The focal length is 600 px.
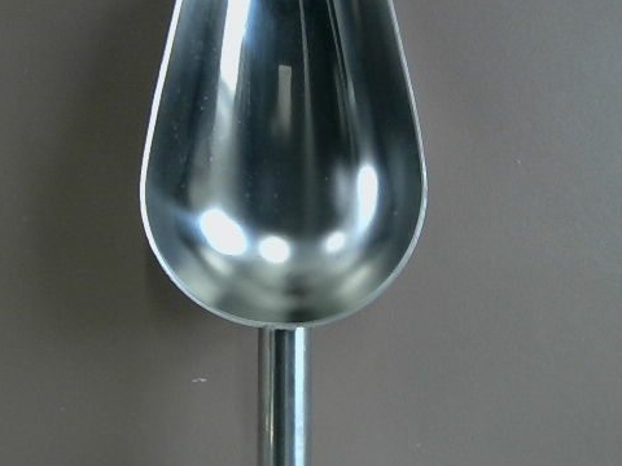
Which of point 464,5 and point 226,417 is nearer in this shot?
point 464,5

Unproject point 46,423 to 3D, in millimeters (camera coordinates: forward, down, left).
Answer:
(259, 82, 114)

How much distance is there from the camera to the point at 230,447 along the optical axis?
10.28 inches

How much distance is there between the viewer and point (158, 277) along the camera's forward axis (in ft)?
0.827

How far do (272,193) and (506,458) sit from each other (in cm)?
15.4

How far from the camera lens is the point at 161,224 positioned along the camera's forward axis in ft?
0.701

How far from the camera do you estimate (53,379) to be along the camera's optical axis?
0.841 feet

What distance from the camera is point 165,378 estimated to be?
257 mm

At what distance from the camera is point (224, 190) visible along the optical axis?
0.761 feet

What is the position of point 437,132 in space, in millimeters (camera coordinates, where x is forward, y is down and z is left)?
(246, -41, -52)

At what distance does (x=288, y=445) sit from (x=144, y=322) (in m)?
0.079

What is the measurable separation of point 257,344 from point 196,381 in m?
0.031

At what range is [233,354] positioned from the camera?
256 mm

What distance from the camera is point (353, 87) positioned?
23.2 centimetres

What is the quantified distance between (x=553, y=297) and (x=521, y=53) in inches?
4.03

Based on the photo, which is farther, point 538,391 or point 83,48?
point 538,391

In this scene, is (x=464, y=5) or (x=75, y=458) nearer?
(x=464, y=5)

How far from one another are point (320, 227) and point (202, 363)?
0.079 m

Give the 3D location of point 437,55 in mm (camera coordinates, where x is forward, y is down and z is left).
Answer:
(242, -72, -51)

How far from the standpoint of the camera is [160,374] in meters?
0.257

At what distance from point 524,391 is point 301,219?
0.123 m
